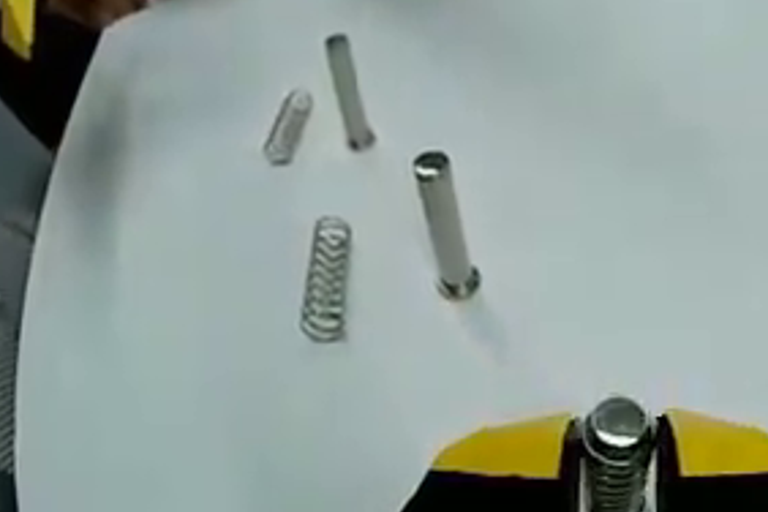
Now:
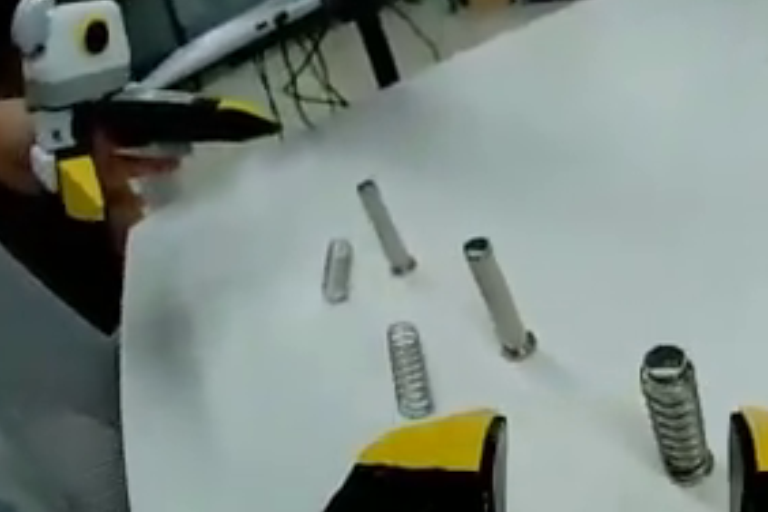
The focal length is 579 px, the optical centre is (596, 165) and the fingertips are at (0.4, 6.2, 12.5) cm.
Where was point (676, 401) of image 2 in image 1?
[624, 474]
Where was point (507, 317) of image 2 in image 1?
[452, 248]
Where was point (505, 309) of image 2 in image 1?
[451, 238]
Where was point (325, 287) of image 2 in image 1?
[270, 143]
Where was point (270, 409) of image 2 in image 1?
[174, 281]
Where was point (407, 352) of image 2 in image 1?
[332, 252]
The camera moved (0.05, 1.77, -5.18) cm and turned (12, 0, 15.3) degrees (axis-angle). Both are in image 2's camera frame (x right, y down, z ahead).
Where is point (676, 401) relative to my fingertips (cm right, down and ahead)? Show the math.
Match in image 1: (624, 474)
Lens distortion: large, but it has little effect on this depth
Without the rotation = (624, 474) rotated by (-12, 0, -15.3) degrees = (739, 628)
Disparity in y = 628 - 401 = 227 px
Pixels from centre = 628 - 165 = 463 px
Depth = (focal length * move down - pixels from centre * move ahead) / disparity = (579 * 1.77 - 463 * (-5.18)) / 227 = (1024.83 - (-2398.34)) / 227 = 3423.17 / 227 = 15.1 cm
Right of the camera ~ 2.2 cm
Down from the camera ~ 6.6 cm
From the fingertips = (right, down, depth) - fingertips = (2.2, 6.6, 15.1) - (0.4, 6.2, 12.5) = (1.8, 0.4, 2.6) cm
Between the fingers? no
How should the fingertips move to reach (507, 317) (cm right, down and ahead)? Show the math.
Match in image 1: (452, 248)
Lens distortion: small
Without the rotation = (452, 248) rotated by (-12, 0, -15.3) degrees = (489, 414)
Disparity in y = 414 - 317 = 97 px
Pixels from centre = 414 - 165 = 249 px
Depth = (focal length * move down - pixels from centre * move ahead) / disparity = (579 * 1.77 - 249 * (-5.18)) / 97 = (1024.83 - (-1289.82)) / 97 = 2314.65 / 97 = 23.9 cm
Right of the camera ~ -3.8 cm
Down from the camera ~ 6.5 cm
From the fingertips = (right, down, depth) - fingertips = (-3.8, 6.5, 23.9) - (0.4, 6.2, 12.5) = (-4.2, 0.3, 11.4) cm
Between the fingers? no
